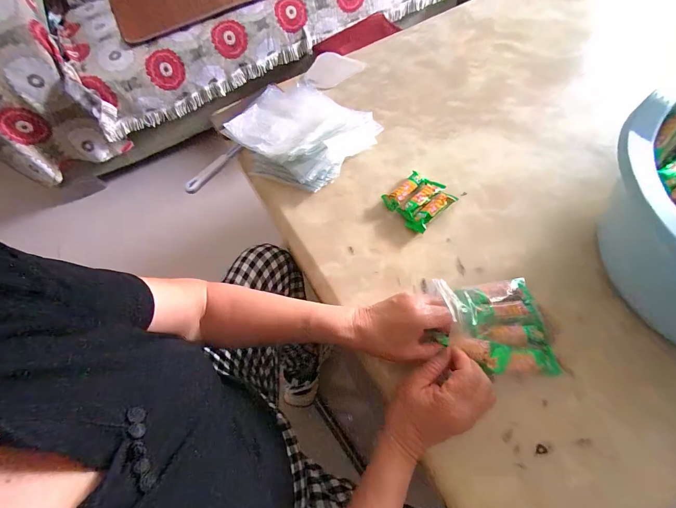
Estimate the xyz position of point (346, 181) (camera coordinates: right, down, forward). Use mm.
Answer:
(14, -125, 526)

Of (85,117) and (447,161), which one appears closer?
(447,161)

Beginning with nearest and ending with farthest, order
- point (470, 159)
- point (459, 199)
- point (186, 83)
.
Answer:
point (459, 199) → point (470, 159) → point (186, 83)

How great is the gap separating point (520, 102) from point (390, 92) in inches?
10.25

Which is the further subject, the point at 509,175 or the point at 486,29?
the point at 486,29

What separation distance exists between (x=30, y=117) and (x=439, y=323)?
4.070ft

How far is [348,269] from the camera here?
453 mm

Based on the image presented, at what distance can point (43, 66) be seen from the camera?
0.826 m

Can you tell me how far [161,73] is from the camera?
95.1 cm

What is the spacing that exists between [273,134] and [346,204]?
184 millimetres

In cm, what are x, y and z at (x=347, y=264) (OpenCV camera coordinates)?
(1.4, 1.6, 45.7)

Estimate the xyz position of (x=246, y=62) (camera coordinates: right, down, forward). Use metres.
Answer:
(-0.318, -0.666, 1.056)

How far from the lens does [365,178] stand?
0.531 metres

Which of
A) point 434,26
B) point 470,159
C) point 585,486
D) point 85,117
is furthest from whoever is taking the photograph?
point 85,117

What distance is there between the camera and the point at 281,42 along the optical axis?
1.064 metres

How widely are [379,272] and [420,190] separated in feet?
0.489

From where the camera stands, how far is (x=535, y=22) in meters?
0.714

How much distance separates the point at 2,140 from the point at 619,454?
4.940 ft

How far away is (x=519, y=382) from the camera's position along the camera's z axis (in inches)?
13.92

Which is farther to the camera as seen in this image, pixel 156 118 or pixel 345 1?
pixel 345 1

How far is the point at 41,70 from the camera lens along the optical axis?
0.829 meters

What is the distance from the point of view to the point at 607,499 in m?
0.309

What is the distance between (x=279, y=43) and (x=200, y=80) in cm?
30.2
